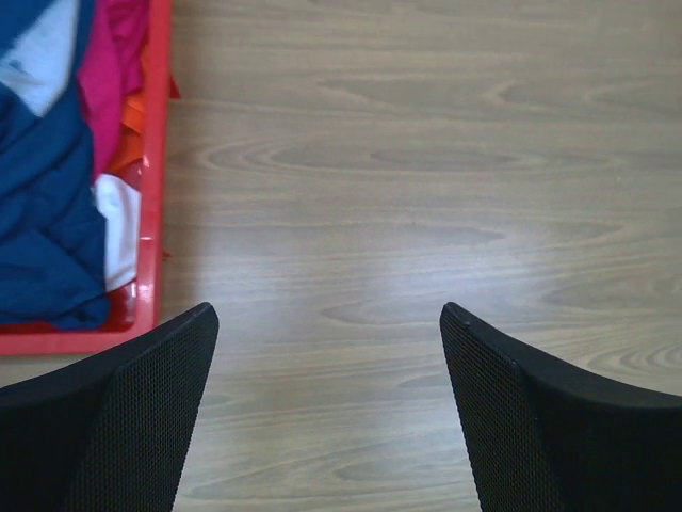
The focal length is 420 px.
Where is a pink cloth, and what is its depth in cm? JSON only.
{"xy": [110, 74], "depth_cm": 32.8}
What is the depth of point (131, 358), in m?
0.094
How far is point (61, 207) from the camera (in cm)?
30.4
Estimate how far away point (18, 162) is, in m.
0.296
